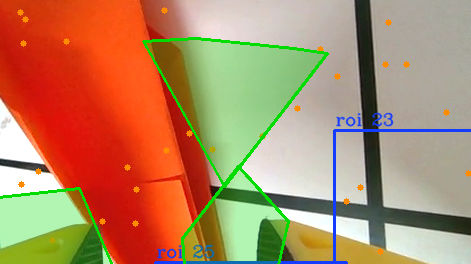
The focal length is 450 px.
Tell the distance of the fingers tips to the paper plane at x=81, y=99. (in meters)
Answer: 0.074 m
